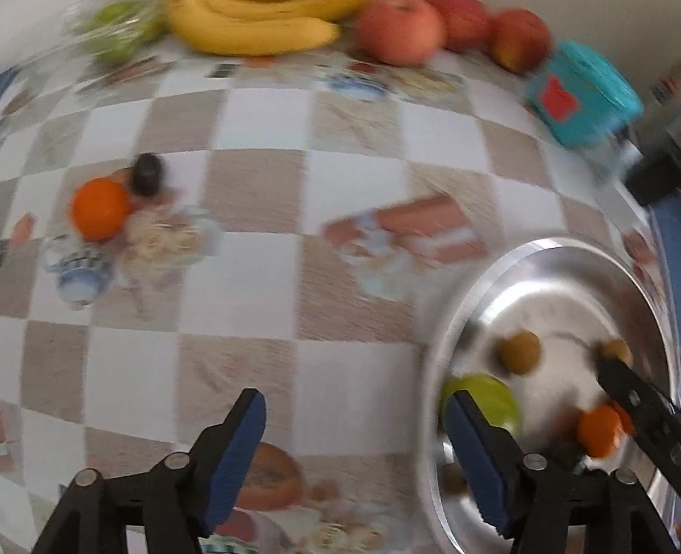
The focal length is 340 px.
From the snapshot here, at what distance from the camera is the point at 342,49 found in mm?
260

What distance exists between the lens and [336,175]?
21.1 centimetres

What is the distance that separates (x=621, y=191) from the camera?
0.217 m

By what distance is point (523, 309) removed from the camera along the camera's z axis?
0.195m

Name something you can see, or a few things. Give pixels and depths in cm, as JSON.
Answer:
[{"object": "dark plum", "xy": [148, 173], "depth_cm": 17.8}, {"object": "orange", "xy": [100, 209], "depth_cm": 16.2}, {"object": "checked tablecloth", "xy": [264, 149], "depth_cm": 21.2}]

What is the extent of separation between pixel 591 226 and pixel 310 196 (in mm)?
236

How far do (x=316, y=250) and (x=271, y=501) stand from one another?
14.4cm

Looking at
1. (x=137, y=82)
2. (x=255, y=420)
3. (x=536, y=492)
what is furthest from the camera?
(x=137, y=82)

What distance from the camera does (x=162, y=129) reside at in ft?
0.694

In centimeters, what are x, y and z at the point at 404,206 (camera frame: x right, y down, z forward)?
(4.1, -4.5, 20.9)

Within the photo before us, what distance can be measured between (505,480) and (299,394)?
124 millimetres

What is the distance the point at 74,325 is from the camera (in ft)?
0.541

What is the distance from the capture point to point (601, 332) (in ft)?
0.651

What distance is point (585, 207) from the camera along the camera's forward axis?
9.31 inches

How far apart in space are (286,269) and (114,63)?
0.298 m

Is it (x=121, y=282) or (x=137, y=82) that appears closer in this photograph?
(x=121, y=282)

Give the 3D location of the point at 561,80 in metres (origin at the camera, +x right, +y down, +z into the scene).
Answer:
(0.195, -0.183, 0.216)

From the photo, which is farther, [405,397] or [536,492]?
[405,397]
